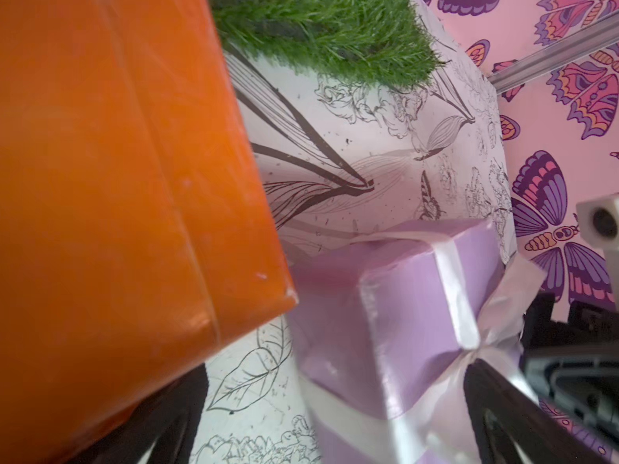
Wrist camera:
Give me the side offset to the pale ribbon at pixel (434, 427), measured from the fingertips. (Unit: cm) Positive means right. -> 4
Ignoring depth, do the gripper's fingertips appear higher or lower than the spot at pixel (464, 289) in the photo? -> lower
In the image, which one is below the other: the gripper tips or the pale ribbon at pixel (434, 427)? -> the pale ribbon at pixel (434, 427)
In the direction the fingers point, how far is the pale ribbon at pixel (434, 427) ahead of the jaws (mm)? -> 6
